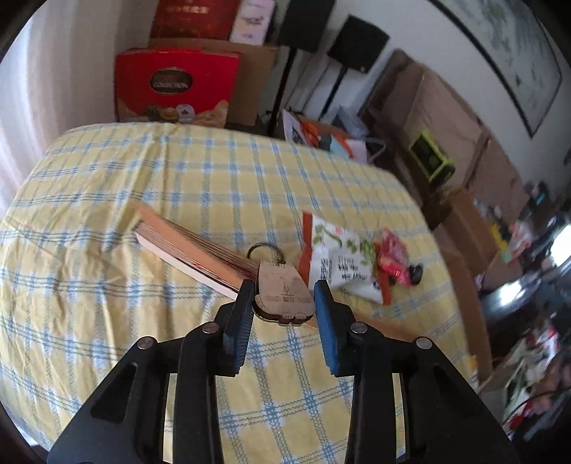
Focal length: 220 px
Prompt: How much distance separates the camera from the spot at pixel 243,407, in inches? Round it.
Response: 4 inches

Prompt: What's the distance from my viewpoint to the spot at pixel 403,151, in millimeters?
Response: 580 millimeters

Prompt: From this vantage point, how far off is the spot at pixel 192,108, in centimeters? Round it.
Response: 47 centimeters

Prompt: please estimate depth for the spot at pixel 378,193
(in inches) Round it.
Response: 12 inches

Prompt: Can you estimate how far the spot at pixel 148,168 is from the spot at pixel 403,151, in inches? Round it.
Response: 26 inches

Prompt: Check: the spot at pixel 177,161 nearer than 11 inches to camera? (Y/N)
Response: Y

